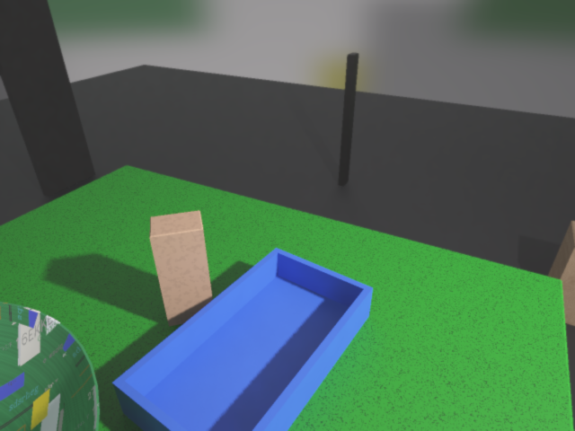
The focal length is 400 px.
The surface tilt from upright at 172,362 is 1°.
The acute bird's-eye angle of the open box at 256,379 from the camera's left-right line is 55°.
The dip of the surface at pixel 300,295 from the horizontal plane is 0°.
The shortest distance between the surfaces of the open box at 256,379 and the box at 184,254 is 0.9 centimeters.
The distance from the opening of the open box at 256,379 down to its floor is 2.5 centimeters.
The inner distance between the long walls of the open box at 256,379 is 8.2 centimeters.
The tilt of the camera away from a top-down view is 59°.
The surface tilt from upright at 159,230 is 89°.
